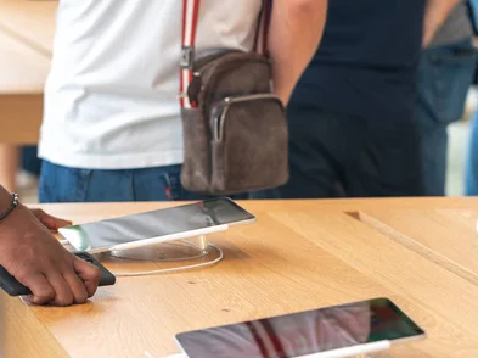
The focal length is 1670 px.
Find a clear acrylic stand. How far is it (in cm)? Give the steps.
Location: (168, 251)
Opposite edges: (111, 256), (209, 247)
Size in pixels = √((209 - 111)² + (256 - 247)²) = 98 px
Real size ≈ 12.7 cm
Distance from the camera = focal length · real size / size in pixels = 1670 · 12.7 / 98 = 216.4 cm
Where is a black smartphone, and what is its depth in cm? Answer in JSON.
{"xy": [24, 290], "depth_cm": 192.4}
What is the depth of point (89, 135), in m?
2.423
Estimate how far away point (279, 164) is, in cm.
245.4
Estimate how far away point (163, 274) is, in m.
2.050
